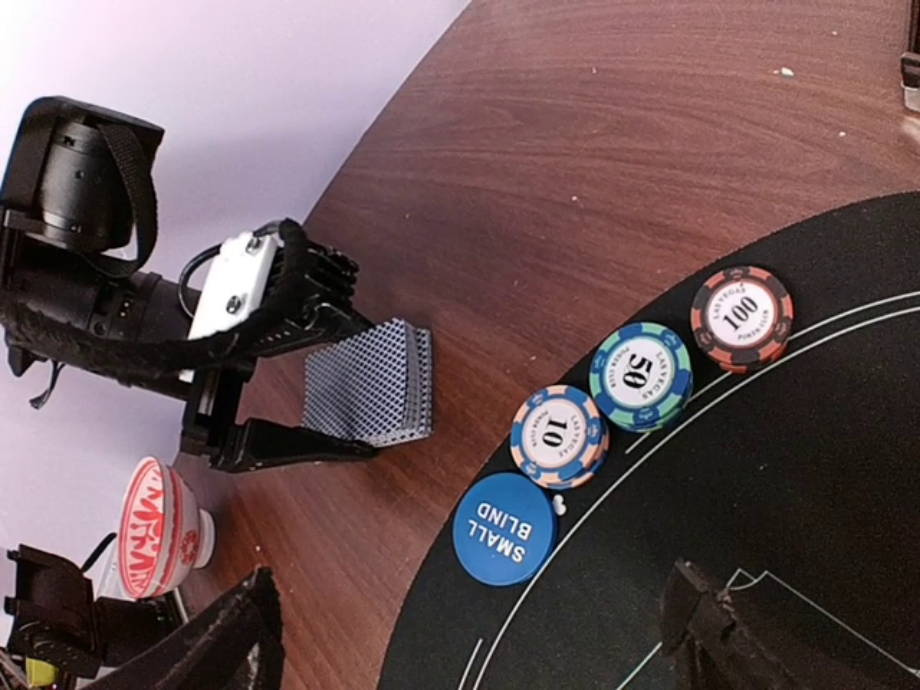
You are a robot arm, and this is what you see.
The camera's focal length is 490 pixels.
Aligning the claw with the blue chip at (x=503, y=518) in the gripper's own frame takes 1.3 cm right and 5.7 cm down.
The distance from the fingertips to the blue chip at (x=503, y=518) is 10.3 cm.
